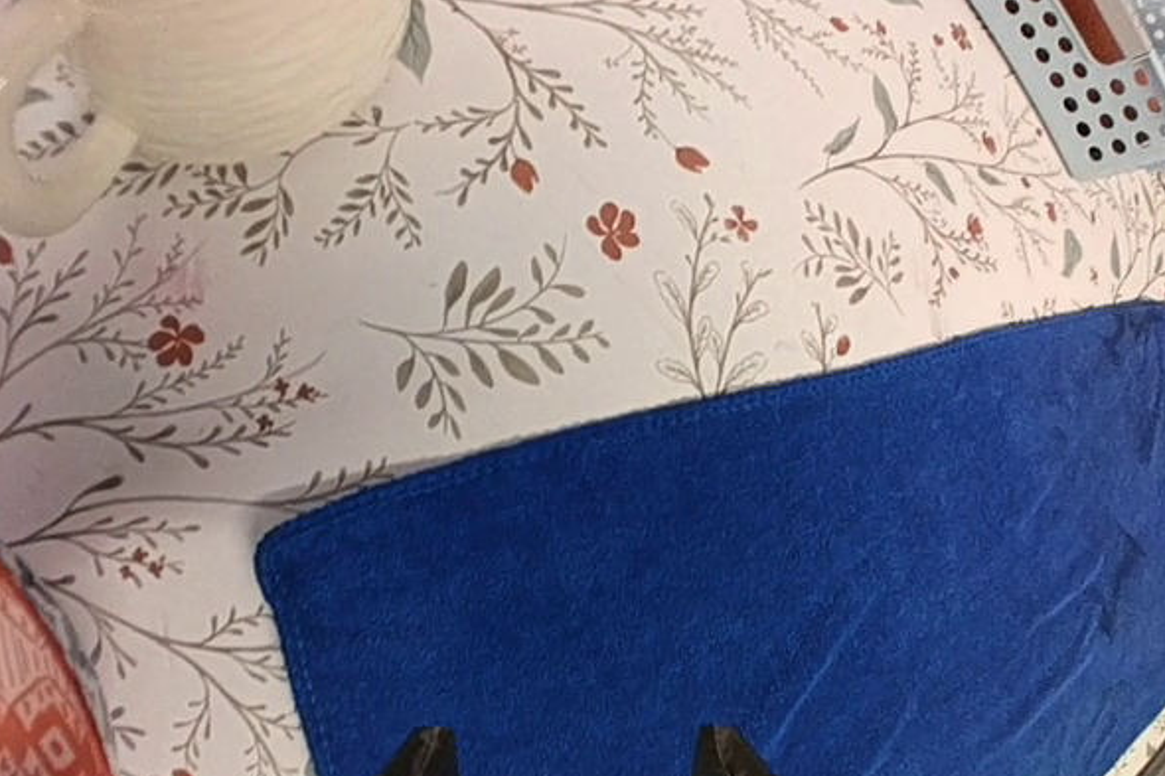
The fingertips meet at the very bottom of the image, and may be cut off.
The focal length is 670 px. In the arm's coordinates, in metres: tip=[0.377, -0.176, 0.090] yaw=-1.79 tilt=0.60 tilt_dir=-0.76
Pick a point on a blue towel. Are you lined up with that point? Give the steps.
Blue towel: at (921, 569)
Where the gripper would land, going straight down: (472, 627)
Offset right in the image ≈ 0.167 m
Offset up in the image ≈ 0.001 m
Image right, in the arm's axes = (cos(yaw), sin(yaw)) = (cos(-1.79), sin(-1.79)) = (-0.217, -0.976)
Image up, in the arm's axes = (-sin(yaw), cos(yaw)) = (0.976, -0.217)
Move = offset right × image right + offset up × image up = 0.167 × (-0.217, -0.976) + 0.001 × (0.976, -0.217) = (-0.035, -0.163) m
Target = tip + move = (0.377, -0.176) + (-0.035, -0.163) = (0.342, -0.339) m
Distance to move = √((-0.035)² + (-0.163)²) = 0.167 m
Lined up (within 0.02 m)? 0.167 ≥ 0.02, so no
